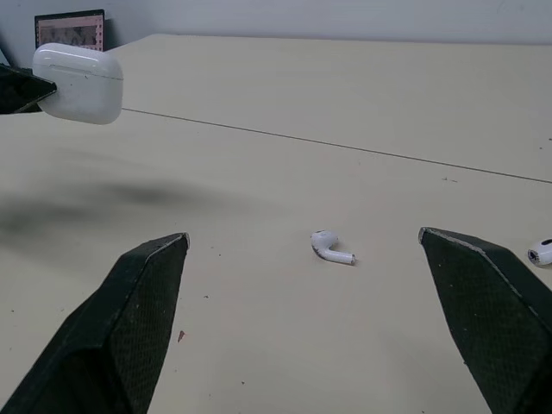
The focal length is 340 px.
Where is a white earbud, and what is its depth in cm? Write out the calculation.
Pixel: (323, 239)
Edges: (316, 232), (342, 262)
Apparent span = √((342 − 316)² + (262 − 232)²) = 40 px
Actual span ≈ 2.4 cm
Distance = focal length × actual span / apparent span = 340 × 2.4 / 40 = 20.4 cm
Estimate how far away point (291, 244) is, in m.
0.21
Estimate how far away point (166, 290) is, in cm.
8.4
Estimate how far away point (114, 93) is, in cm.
20.3
